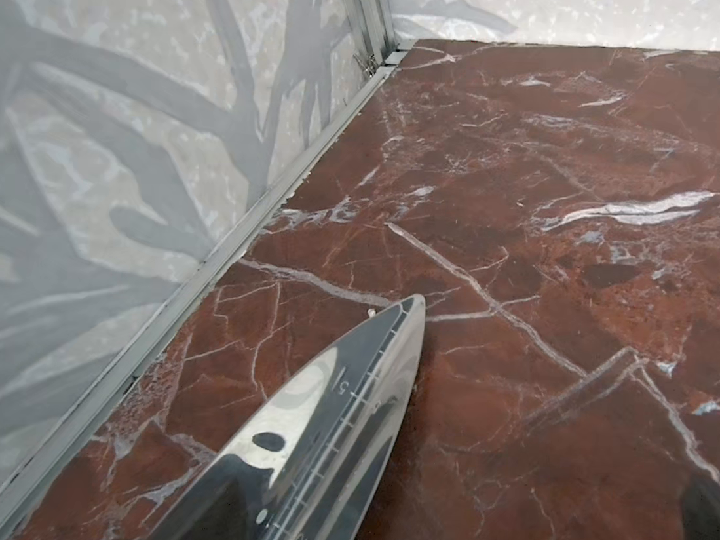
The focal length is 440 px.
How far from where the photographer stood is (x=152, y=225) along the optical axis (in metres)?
0.332

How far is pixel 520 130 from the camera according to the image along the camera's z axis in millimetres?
290

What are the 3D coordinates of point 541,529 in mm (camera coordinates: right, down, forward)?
(64, 85, 147)

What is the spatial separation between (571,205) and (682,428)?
4.96 inches

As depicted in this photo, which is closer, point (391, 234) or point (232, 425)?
point (232, 425)

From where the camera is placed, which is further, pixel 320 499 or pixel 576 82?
pixel 576 82

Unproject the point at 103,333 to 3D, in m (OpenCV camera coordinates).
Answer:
(-0.152, 0.036, 0.320)

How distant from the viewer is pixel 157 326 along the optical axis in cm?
34.2

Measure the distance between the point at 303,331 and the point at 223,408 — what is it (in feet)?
0.150

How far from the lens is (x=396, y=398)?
0.579ft

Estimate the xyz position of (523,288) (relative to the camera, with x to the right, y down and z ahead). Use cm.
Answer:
(8.3, 0.9, 21.0)

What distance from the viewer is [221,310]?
0.853 ft

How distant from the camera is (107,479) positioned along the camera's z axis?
0.216 m

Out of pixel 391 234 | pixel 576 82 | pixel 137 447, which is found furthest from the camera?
pixel 576 82

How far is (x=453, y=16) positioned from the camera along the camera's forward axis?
1.377ft

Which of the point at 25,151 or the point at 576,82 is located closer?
the point at 25,151

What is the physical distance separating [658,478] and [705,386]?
43 millimetres

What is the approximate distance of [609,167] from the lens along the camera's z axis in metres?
0.244

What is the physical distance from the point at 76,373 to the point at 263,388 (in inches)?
6.01

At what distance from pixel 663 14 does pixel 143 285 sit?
447 mm

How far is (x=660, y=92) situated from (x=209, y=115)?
1.080 feet

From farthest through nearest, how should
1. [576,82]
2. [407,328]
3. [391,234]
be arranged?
[576,82] → [391,234] → [407,328]

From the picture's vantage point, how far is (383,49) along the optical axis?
46.1 cm
